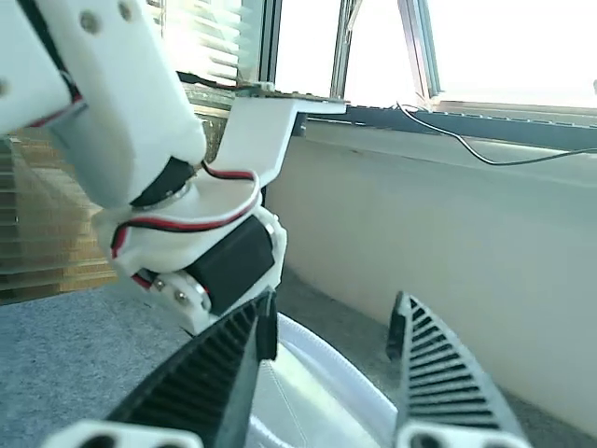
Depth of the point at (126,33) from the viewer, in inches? Approximately 4.5 in.
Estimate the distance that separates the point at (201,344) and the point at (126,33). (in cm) Approximately 8.5 cm.
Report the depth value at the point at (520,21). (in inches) Approximately 32.8 in.
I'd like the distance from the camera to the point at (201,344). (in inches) Approximately 3.9 in.
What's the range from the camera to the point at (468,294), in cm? Approximately 50.6 cm.
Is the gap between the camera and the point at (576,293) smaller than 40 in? Yep.
